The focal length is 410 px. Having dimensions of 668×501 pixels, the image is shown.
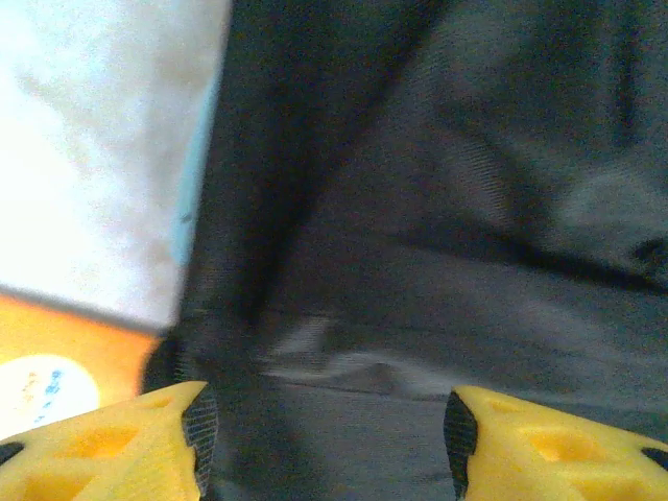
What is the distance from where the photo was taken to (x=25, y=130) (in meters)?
0.18

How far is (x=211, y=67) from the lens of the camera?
0.712 feet

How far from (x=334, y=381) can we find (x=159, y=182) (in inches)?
5.31

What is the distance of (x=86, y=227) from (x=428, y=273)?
0.17 meters

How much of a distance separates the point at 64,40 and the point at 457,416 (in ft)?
0.73

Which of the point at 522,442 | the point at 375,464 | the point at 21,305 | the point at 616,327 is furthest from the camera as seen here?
the point at 375,464

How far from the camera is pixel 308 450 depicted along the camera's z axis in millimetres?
216

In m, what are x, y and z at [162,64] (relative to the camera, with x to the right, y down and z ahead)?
(-0.083, -0.096, 0.205)

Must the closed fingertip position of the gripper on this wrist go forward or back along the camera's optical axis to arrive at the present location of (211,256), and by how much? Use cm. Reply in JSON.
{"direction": "forward", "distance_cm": 9.8}

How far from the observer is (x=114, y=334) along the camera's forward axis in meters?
0.20

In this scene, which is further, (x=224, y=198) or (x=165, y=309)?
(x=165, y=309)

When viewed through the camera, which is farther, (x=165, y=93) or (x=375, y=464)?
(x=375, y=464)

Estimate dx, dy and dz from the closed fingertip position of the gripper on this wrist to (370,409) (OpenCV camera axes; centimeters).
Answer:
(2.2, 4.8, 12.2)

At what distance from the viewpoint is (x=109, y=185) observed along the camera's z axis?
19.9 cm

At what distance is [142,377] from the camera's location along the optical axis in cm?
20.3

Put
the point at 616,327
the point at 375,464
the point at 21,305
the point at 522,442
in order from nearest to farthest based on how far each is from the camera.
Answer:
the point at 522,442 → the point at 21,305 → the point at 616,327 → the point at 375,464

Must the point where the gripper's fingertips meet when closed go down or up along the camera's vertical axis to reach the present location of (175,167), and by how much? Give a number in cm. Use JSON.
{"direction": "up", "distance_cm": 7.9}

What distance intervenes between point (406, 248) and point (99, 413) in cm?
15.0

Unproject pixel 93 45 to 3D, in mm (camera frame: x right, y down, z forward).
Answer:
(-110, -98, 191)

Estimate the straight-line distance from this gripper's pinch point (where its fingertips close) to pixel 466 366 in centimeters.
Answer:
12.4

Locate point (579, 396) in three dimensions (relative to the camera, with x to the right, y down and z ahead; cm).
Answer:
(12.8, 7.2, 20.6)

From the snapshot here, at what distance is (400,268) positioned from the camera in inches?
7.69

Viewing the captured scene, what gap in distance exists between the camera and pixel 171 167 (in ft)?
0.70

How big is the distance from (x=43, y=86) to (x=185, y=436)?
18.4 cm

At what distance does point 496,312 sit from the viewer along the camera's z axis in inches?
7.76

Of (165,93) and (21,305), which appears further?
(165,93)

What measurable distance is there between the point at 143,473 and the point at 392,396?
171 mm
